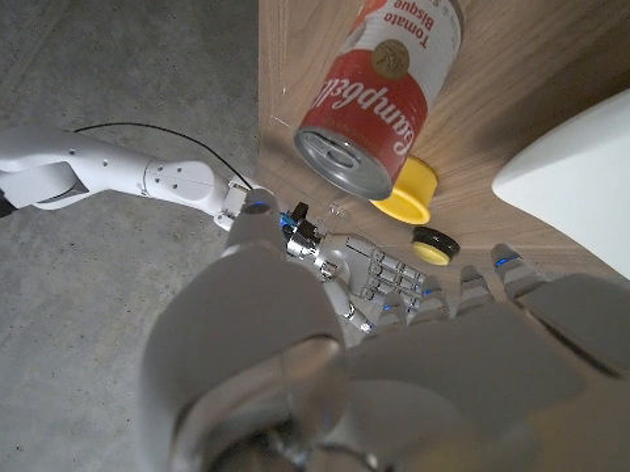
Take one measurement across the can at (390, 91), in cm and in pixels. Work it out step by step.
Real span: about 5.8 cm
Edges: (333, 63), (428, 110)
Span in pixels = sqrt((428 - 333)^2 + (110 - 63)^2) = 106 px
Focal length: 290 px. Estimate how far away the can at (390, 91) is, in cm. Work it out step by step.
Distance = focal length * real span / span in pixels = 290 * 5.8 / 106 = 15.9 cm
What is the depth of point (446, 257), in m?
0.502
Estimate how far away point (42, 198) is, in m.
0.480
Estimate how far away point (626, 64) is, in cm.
15.0
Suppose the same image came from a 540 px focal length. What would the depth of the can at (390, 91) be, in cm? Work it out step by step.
Distance = focal length * real span / span in pixels = 540 * 5.8 / 106 = 29.5 cm
